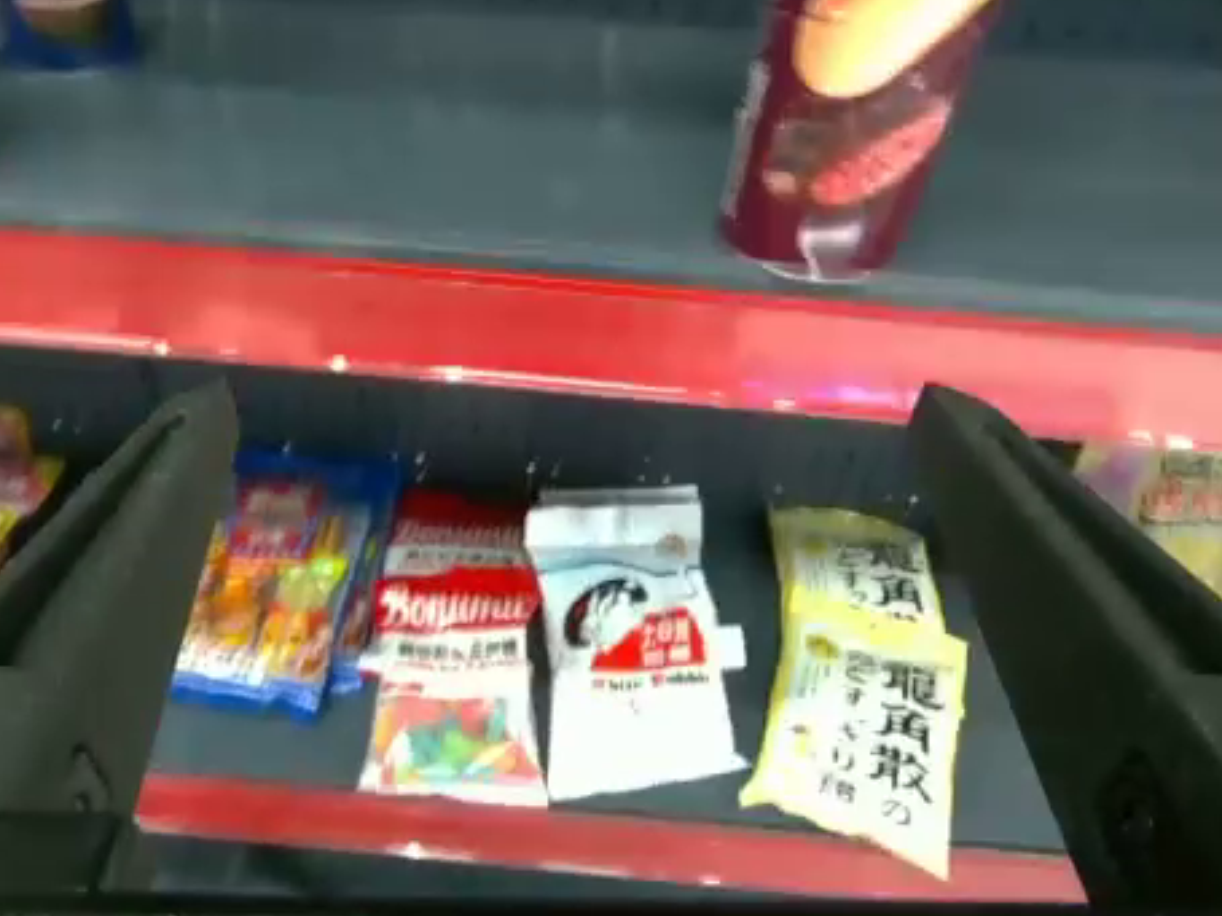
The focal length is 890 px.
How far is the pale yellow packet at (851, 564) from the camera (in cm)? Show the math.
Real size ≈ 12.6 cm
Edges: (774, 555), (929, 574)
Apparent size = √((929 - 774)² + (574 - 555)²) = 156 px
Depth = focal length × real size / apparent size = 890 × 12.6 / 156 = 71.9 cm
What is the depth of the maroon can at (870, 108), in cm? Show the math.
Real size ≈ 6.3 cm
Edges: (749, 73), (945, 131)
Apparent size = √((945 - 749)² + (131 - 73)²) = 204 px
Depth = focal length × real size / apparent size = 890 × 6.3 / 204 = 27.5 cm
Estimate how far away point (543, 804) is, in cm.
59.0
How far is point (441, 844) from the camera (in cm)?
59.2
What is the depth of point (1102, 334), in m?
0.300
